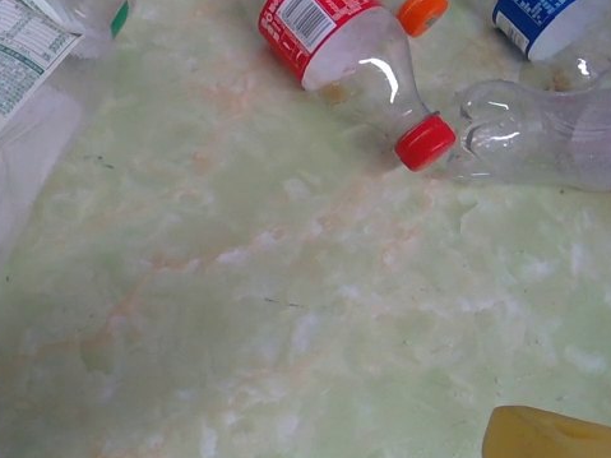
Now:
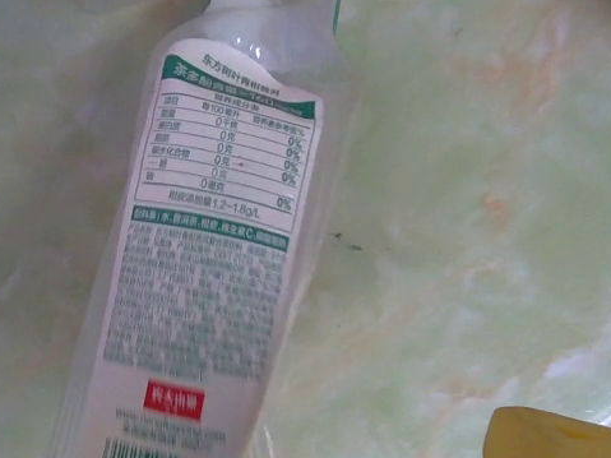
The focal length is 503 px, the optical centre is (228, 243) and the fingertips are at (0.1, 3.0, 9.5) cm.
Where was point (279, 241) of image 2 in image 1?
[38, 69]
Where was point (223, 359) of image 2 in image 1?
out of view
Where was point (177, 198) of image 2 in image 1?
out of view
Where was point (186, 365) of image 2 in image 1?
out of view
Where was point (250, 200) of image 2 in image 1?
[27, 47]
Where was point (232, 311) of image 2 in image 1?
out of view
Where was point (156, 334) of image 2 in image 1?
out of view
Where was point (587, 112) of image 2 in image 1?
[259, 124]
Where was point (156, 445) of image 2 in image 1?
out of view
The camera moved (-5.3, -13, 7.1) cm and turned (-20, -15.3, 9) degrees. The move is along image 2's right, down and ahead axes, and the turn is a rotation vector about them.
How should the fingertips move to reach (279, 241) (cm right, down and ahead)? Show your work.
In image 1: (38, 69)
Lens distortion: small
With the camera's turn undone = (38, 69) rotated by (20, 15.3, -9) degrees = (118, -112)
Disparity in y = -112 - 241 = -353 px
Pixels from centre = -112 - 243 = -355 px
Depth = (focal length · move down - pixels from centre · move ahead) / disparity = (503 · (-13) - (-355) · 7.1) / (-353) = (-6539 - (-2520.5)) / (-353) = -4018.5 / (-353) = 11.4 cm
Right of the camera = (x - centre x) · depth / focal length = (279 - 228) · 11.4 / 503 = 1.2 cm
Down from the camera = (y - centre y) · depth / focal length = (241 - 243) · 11.4 / 503 = 0.0 cm
From the fingertips = (right, down, depth) - fingertips = (1.2, 0.0, 11.4) - (0.1, 3.0, 9.5) = (1.1, -3.0, 1.9) cm
Between the fingers? no
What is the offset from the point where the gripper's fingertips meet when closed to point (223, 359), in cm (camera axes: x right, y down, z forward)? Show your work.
In image 1: out of view, so can't triangulate
Estimated depth ≈ 10.4 cm
Right of the camera = (x - centre x) · depth / focal length = (223 - 228) · 10.4 / 503 = -0.1 cm
Down from the camera = (y - centre y) · depth / focal length = (359 - 243) · 10.4 / 503 = 2.4 cm
From the fingertips = (right, down, depth) - fingertips = (-0.1, 2.4, 10.4) - (0.1, 3.0, 9.5) = (-0.2, -0.6, 0.9) cm
Between the fingers? maybe
